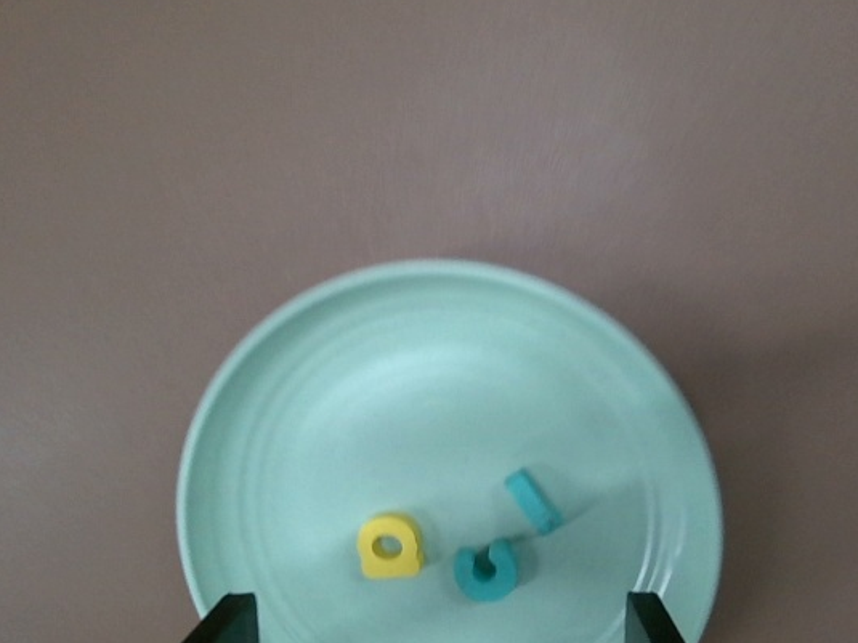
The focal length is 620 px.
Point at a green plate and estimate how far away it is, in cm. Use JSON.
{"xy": [270, 396], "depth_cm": 23.6}
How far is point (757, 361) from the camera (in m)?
0.231
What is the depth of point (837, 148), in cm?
21.8
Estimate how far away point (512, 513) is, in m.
0.242
